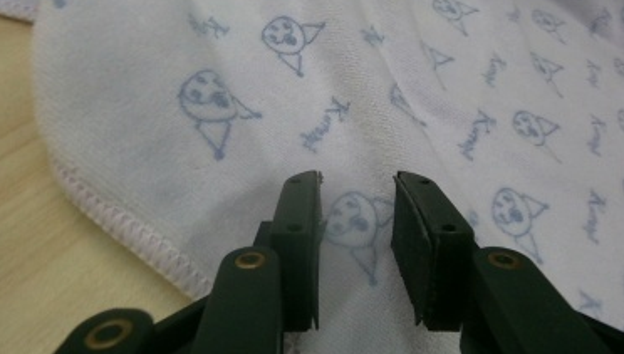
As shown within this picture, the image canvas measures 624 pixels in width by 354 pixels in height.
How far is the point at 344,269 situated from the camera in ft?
0.329

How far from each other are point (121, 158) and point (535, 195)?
163 millimetres

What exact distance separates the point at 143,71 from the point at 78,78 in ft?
0.052

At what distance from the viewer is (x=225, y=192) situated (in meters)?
0.100

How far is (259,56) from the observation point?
13.4 cm

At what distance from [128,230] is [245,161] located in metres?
0.036

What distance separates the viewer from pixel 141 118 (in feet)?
0.321

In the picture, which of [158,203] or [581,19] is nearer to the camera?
[158,203]

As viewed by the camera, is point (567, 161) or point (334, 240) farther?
point (567, 161)

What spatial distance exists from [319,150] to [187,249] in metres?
0.052

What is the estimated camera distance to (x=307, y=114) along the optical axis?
126 mm

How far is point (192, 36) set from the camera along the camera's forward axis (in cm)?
12.1

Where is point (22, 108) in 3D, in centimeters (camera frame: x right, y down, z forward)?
(-9.6, -2.3, 12.2)

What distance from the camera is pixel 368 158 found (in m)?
0.121

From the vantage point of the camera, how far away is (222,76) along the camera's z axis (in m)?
0.120

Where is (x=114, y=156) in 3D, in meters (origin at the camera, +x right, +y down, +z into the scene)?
(-0.049, -0.005, 0.091)

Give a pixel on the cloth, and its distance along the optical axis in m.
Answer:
(435,86), 0.169 m

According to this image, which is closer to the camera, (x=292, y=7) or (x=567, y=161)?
(x=292, y=7)
